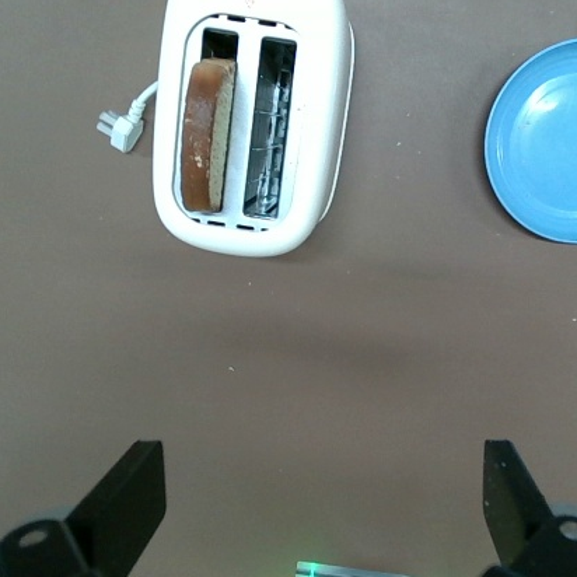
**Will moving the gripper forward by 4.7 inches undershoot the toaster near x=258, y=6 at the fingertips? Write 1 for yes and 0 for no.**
1

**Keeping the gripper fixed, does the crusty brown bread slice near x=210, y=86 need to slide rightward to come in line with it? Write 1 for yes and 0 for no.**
1

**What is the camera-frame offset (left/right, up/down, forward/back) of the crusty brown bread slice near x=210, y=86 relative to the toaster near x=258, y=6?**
Left 0.9 inches; down 2.6 inches; back 1.3 inches

